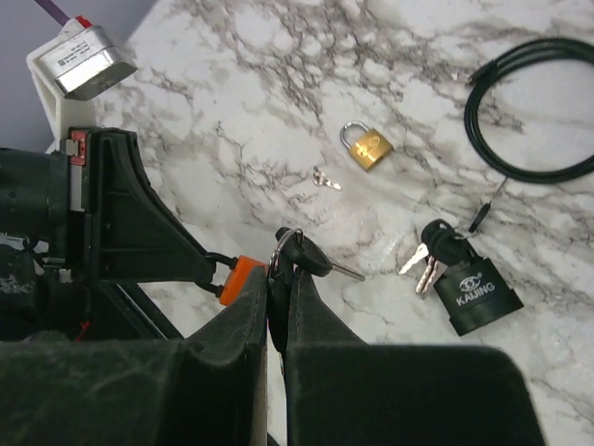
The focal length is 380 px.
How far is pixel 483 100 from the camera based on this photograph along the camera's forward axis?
371 millimetres

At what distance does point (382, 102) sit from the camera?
0.410 m

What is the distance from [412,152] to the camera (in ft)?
1.260

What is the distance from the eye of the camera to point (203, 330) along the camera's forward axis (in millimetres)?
87

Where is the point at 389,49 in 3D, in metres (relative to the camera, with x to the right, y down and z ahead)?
(0.103, -0.194, 0.423)

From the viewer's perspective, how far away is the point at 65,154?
8.94 inches

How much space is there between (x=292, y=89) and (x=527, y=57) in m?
0.247

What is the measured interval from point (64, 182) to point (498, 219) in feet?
1.126

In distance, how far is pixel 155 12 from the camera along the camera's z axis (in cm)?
58.0

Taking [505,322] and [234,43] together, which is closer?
[505,322]

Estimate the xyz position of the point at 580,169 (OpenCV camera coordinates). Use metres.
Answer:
(0.245, -0.046, 0.321)

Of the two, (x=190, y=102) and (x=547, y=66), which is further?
(x=190, y=102)

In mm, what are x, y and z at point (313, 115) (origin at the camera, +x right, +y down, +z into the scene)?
(19, -123, 436)

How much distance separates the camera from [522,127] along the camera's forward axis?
1.155ft

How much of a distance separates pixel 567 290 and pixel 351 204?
203mm

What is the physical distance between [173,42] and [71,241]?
1.351 ft

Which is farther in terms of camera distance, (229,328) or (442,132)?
(442,132)

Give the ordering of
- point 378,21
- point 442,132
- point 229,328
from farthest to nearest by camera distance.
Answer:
point 378,21, point 442,132, point 229,328

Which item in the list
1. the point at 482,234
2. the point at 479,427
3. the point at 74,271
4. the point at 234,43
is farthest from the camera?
the point at 234,43

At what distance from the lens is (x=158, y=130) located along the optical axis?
1.688 feet

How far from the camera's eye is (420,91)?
397 millimetres

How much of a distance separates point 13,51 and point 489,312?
671 mm

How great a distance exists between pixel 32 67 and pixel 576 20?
1.491ft
